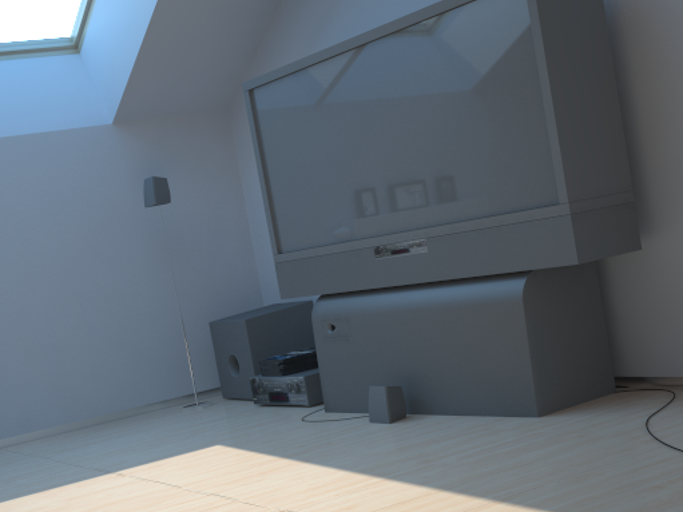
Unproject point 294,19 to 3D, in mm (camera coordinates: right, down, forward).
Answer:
(-230, -1128, 5793)

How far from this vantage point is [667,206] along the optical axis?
4072 mm

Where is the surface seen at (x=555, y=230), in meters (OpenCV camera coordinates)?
(0.69, -0.08, 3.92)

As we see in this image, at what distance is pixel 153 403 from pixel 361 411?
1.69 m

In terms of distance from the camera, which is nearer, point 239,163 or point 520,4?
point 520,4

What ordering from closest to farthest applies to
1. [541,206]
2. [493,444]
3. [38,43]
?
[493,444] < [541,206] < [38,43]

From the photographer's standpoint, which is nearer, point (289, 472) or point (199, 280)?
point (289, 472)

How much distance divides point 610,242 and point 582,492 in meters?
1.25

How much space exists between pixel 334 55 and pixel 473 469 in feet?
6.34

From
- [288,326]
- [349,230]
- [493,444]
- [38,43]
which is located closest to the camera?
[493,444]

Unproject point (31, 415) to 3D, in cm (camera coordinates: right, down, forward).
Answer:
(-154, 79, 575)

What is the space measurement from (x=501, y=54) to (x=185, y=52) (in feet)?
7.52

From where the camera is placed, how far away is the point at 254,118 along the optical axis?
516cm

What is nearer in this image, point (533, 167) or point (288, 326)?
point (533, 167)

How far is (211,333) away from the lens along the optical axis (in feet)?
19.8

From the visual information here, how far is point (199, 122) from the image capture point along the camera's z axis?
639 centimetres

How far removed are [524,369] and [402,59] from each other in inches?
47.5

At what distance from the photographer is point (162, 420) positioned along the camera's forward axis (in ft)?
18.5

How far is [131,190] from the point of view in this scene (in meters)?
6.14

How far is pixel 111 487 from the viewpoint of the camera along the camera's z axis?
13.3ft

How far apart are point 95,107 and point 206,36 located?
744 mm

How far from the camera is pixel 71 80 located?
20.3 ft

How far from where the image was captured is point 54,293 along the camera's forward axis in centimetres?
587
